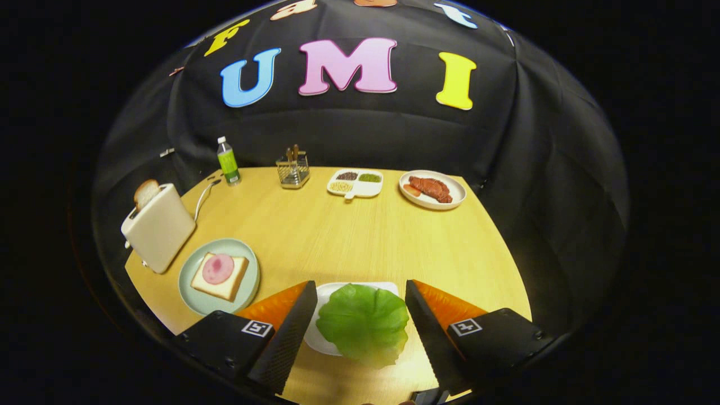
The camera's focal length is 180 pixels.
**Which has the lower depth value, the green bottle at (228, 162) or the spot at (238, 256)?**
spot at (238, 256)

**Looking at this photo, what's the depth of the spot at (306, 121) (m)? Number only.**
0.616

**Between the wooden table at (360, 230) and the green bottle at (228, 162), what's the distance (m)? Number only.**
0.571

**Which one is closer up, the wooden table at (360, 230) or the spot at (300, 130)?**
wooden table at (360, 230)

